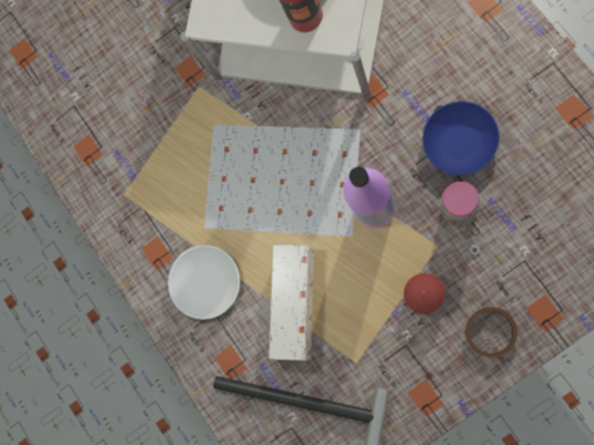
Along the camera's viewing axis, the box seen at (291, 302) is 4.7 feet out.
Measured from the camera, the bowl seen at (461, 138) is 4.8 feet away.
Pixel (124, 317) has a depth from the camera of 7.3 feet.
The z-distance from the camera to pixel (245, 131) is 5.1 feet.
Looking through the camera, pixel (129, 335) is about 7.2 feet away.
In the real scene, the bowl seen at (461, 138) and the box seen at (291, 302) are separated by 1.5 feet, point to point.
